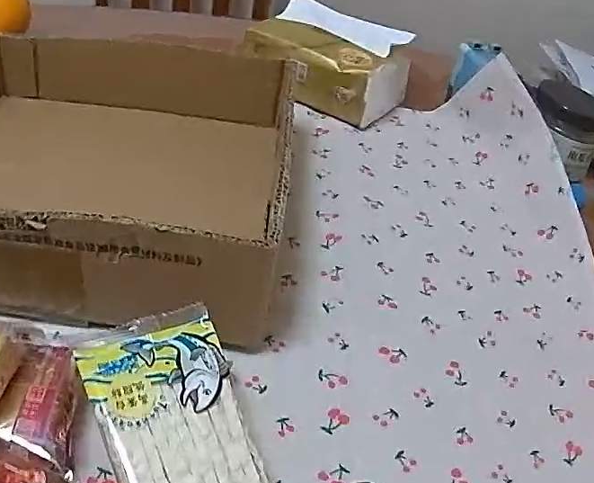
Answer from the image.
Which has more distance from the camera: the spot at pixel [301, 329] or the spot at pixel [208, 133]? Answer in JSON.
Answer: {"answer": "spot at pixel [208, 133]"}
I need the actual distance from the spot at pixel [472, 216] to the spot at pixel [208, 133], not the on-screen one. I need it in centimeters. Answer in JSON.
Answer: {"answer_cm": 22}
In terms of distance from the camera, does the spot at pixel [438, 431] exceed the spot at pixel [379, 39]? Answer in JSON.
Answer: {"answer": false}
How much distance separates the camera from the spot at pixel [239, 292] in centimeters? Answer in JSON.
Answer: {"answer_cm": 34}
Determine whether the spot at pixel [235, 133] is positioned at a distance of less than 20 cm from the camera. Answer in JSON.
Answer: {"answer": false}
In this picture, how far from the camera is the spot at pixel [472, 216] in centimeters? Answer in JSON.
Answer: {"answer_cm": 53}
